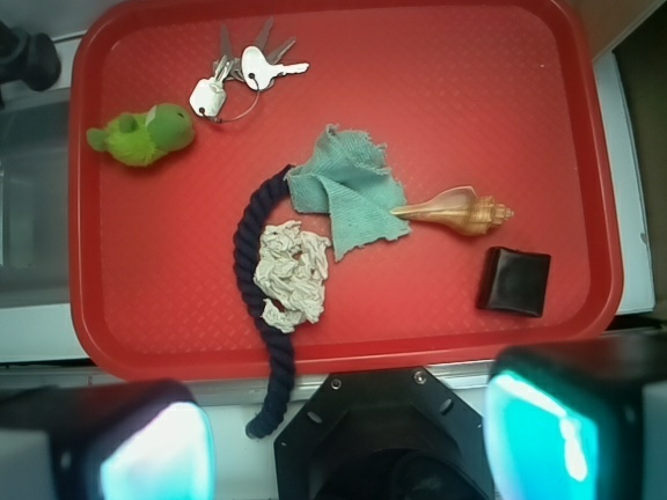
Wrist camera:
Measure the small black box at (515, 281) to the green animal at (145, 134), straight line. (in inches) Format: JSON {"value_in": 10.8}
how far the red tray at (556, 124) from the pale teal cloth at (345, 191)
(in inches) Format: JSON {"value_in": 7.1}
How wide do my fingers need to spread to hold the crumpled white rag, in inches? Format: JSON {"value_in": 1.9}
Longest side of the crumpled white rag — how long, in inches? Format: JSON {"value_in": 3.1}
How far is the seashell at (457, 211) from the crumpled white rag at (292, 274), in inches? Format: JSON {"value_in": 4.9}
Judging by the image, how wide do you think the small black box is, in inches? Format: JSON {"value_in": 1.8}
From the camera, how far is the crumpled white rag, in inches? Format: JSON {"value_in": 10.5}
